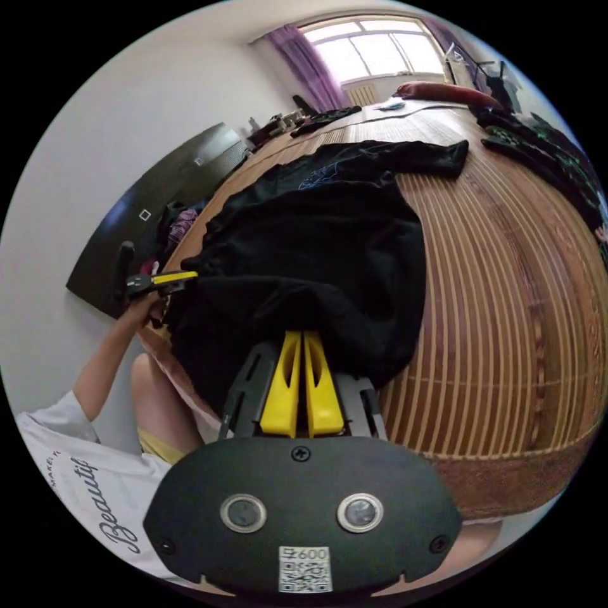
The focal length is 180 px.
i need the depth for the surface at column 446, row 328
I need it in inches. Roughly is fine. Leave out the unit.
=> 6
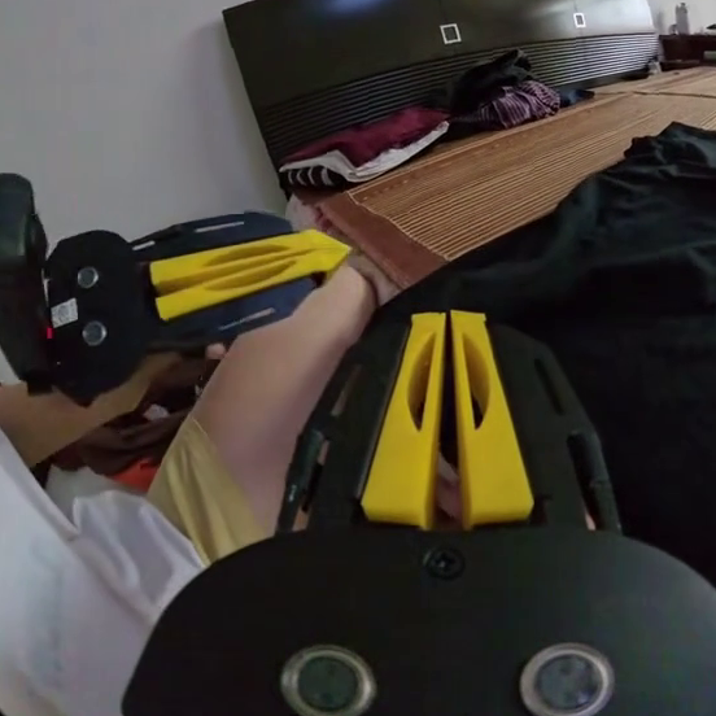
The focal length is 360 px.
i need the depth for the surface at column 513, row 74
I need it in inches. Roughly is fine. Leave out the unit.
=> 35
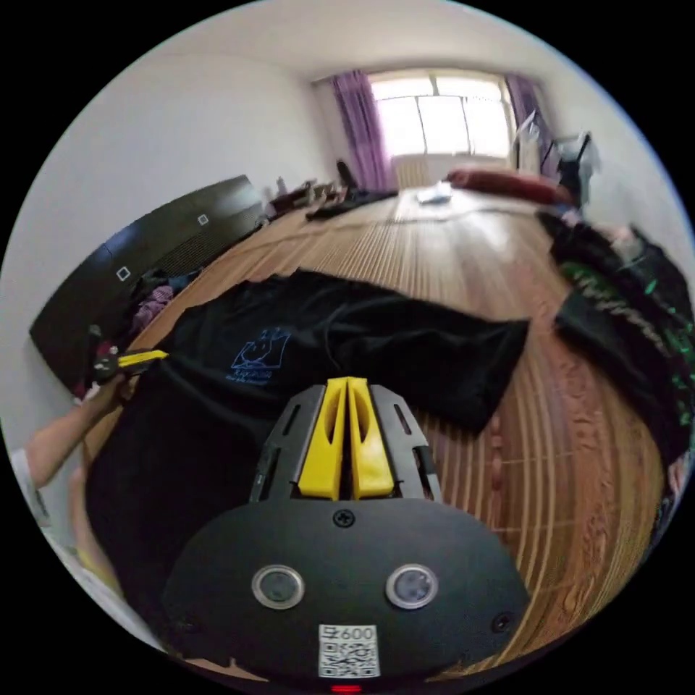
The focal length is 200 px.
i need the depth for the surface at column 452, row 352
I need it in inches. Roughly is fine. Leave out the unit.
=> 9
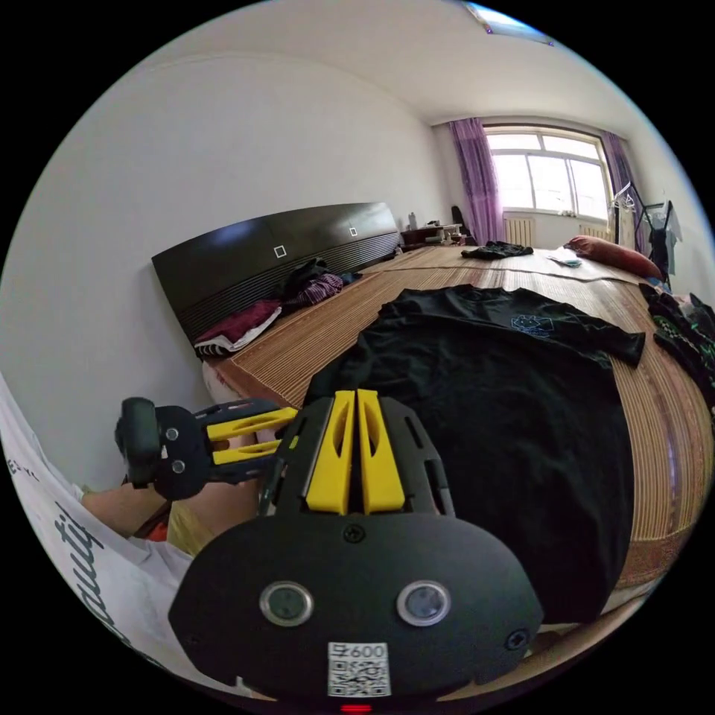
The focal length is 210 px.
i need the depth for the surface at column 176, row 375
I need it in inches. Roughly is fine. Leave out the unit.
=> 45
